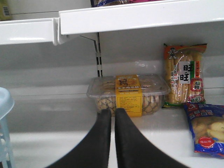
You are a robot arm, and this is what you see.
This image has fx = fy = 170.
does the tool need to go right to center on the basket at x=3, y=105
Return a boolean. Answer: False
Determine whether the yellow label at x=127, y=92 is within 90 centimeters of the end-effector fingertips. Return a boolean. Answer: True
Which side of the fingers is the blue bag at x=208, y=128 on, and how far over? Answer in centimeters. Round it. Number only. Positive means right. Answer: +22
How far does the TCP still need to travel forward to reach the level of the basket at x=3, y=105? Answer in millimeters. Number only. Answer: 103
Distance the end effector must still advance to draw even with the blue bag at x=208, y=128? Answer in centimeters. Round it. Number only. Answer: 23
